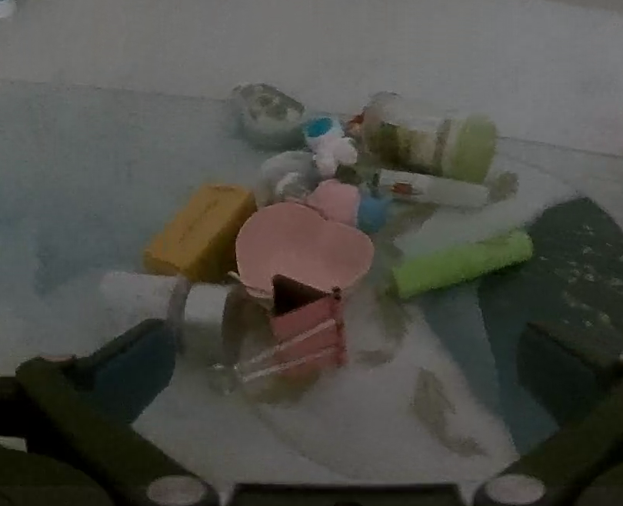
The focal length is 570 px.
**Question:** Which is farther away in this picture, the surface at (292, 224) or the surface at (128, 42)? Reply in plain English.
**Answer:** As for the surface at (292, 224) and the surface at (128, 42), the farther away is the surface at (128, 42).

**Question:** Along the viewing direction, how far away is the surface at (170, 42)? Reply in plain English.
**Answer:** The estimated depth of the surface at (170, 42) from the camera is 51.6 cm.

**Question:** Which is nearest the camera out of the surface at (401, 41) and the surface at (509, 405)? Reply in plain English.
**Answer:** The surface at (401, 41) and the surface at (509, 405) differ in depth, and the closer of them is the surface at (509, 405).

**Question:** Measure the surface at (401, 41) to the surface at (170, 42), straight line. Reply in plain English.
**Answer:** The surface at (401, 41) and the surface at (170, 42) are 22.1 cm apart.

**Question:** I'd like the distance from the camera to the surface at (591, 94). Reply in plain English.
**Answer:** The image puts the surface at (591, 94) at a depth of 39.2 cm.

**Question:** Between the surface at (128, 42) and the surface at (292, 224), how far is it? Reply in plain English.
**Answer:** The estimated distance from the surface at (128, 42) to the surface at (292, 224) is 35.2 cm.

